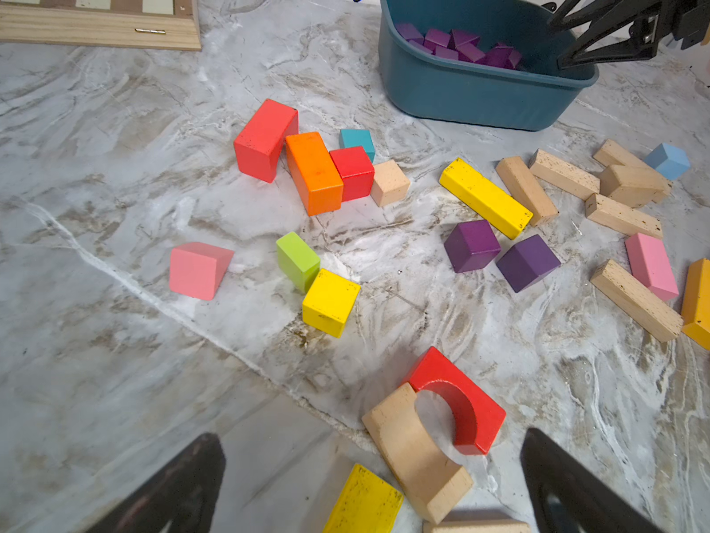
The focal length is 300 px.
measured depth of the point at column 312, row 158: 10 in
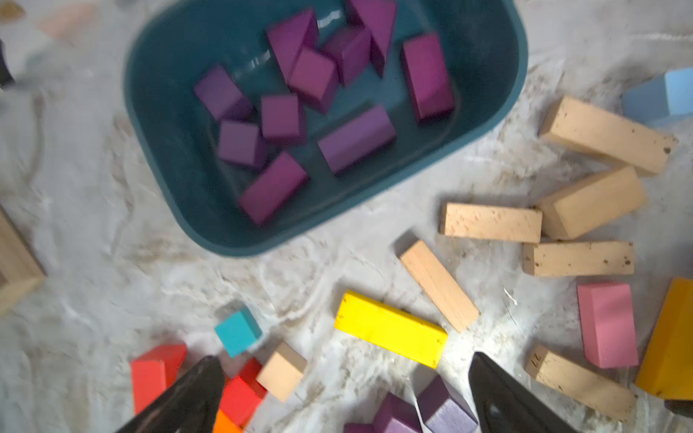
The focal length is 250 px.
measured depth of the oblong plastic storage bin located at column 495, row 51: 7 in
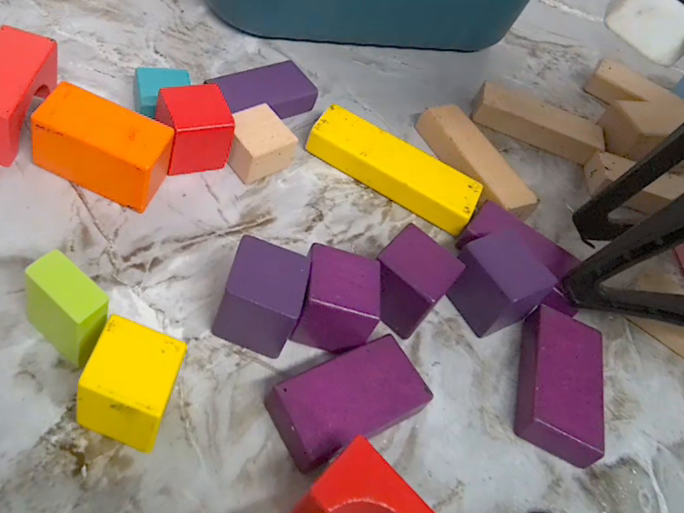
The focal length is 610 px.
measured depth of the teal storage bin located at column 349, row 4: 14 in
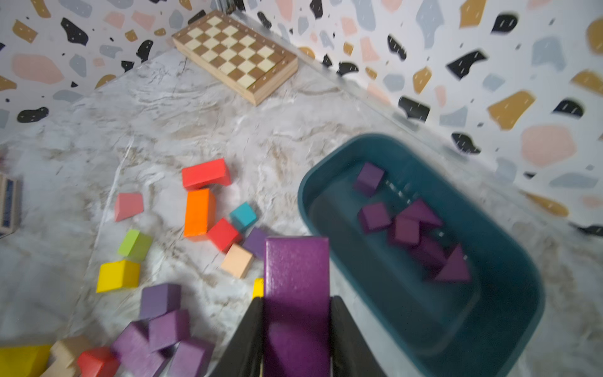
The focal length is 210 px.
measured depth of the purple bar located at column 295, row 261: 3 in
